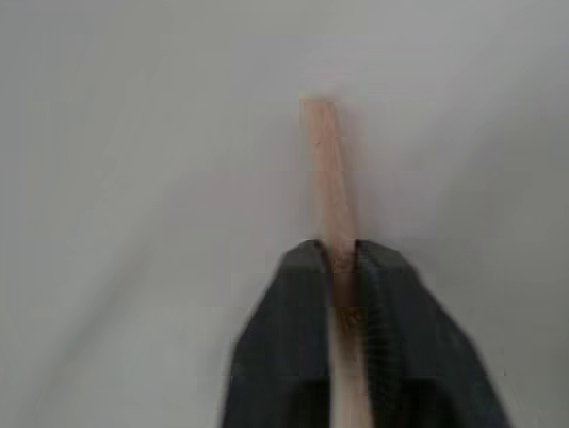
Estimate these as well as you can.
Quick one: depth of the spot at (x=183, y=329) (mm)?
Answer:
The camera is 107 mm from the spot at (x=183, y=329).
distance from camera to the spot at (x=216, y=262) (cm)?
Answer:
Estimated at 10.8 cm.
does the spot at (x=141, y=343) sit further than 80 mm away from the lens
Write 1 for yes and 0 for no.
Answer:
1
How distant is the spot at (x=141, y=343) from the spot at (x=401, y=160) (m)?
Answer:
0.081 m or so.
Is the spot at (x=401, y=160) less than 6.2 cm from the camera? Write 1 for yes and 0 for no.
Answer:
0
